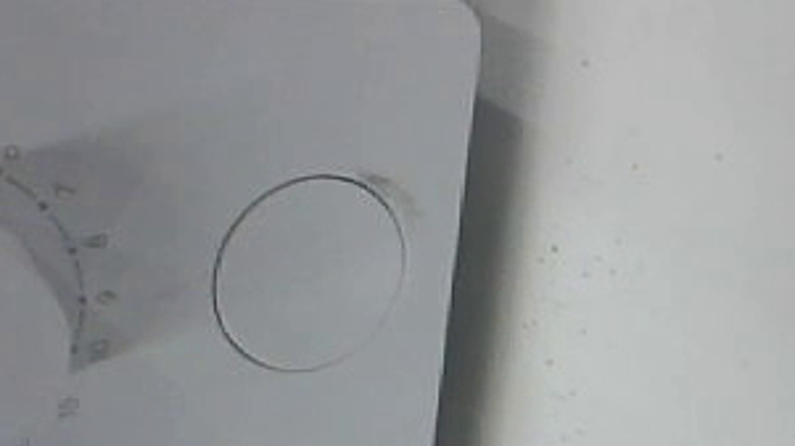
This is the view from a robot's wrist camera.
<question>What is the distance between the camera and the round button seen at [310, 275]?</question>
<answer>8.6 inches</answer>
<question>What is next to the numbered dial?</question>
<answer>A round button outlined by a thin dark line is next to the numbered dial.</answer>
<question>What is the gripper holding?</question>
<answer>No gripper is visible in the photo, and nothing is seen being held.</answer>
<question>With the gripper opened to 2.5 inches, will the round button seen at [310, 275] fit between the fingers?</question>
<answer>yes</answer>
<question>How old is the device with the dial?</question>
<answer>Can't tell from the photo.</answer>
